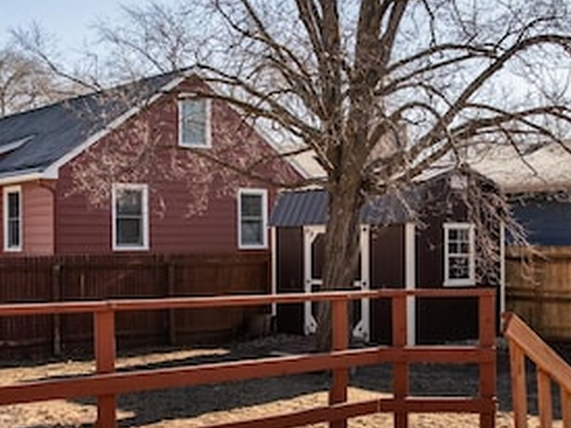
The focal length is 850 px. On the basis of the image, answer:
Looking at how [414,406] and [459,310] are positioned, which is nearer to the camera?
[414,406]

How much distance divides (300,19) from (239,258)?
17.5 ft

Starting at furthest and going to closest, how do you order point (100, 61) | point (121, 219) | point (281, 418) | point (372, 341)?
1. point (121, 219)
2. point (372, 341)
3. point (100, 61)
4. point (281, 418)

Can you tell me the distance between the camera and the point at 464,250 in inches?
583

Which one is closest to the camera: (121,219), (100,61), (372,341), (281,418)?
(281,418)

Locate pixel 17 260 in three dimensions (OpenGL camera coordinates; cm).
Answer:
(-445, -78, -1427)

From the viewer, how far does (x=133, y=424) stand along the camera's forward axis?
8736 mm

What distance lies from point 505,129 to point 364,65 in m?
2.17

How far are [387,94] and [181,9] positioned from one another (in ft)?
10.5

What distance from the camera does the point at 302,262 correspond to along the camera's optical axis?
53.1ft

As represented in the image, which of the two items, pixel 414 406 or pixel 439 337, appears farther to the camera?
pixel 439 337

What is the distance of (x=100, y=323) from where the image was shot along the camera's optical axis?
428 centimetres

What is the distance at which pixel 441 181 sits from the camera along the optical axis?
46.2 ft

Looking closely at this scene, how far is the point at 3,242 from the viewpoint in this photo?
18.9 meters

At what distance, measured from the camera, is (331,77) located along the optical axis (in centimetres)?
1223

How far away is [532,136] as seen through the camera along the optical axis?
485 inches

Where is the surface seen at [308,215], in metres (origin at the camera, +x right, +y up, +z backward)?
(0.43, -0.03, -15.98)

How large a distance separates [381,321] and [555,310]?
2896 mm

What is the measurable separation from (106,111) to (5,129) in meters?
11.3

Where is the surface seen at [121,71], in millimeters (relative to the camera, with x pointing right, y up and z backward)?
(-2367, 2048, -12511)

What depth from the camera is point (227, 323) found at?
16.4 meters

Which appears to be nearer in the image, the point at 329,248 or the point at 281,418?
the point at 281,418

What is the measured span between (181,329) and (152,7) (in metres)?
6.18
